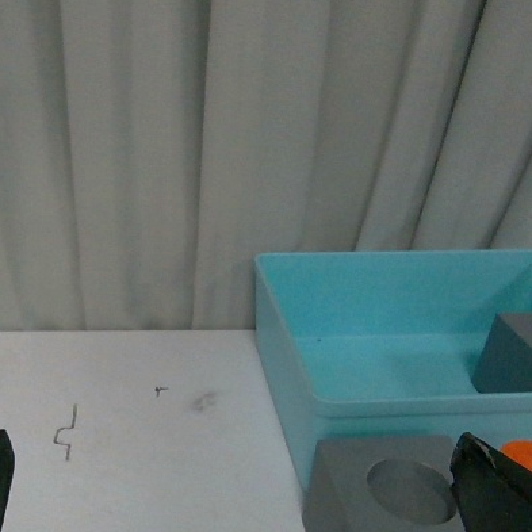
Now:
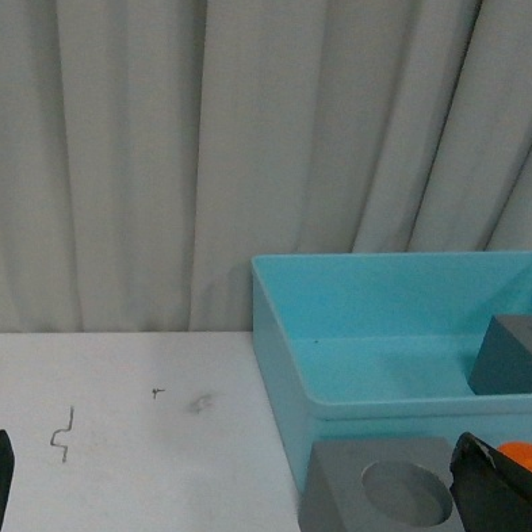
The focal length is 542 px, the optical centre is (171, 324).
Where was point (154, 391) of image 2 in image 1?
[158, 390]
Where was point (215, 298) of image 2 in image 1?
[218, 296]
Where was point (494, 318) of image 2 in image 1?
[498, 317]
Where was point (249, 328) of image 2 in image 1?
[252, 326]
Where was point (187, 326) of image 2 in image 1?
[190, 325]
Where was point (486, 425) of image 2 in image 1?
[490, 424]
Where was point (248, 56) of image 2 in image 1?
[252, 53]
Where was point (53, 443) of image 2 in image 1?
[56, 441]
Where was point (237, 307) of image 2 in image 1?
[240, 306]
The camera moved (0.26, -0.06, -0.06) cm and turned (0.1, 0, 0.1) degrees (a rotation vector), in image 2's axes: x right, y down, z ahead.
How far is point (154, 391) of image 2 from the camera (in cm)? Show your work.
Same point in image 1: (158, 390)
Lens distortion: small
Without the rotation = (158, 390) rotated by (-0.1, 0, -0.1) degrees = (158, 391)
Disparity in x = 158 - 154 = 4 px, too small to triangulate
Depth ≈ 52.8 cm
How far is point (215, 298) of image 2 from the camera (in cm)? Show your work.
Same point in image 1: (218, 296)
Lens distortion: small
Without the rotation = (218, 296) rotated by (-0.1, 0, -0.1) degrees = (218, 297)
Disparity in x = 218 - 215 = 3 px, too small to triangulate
Depth ≈ 59.0 cm
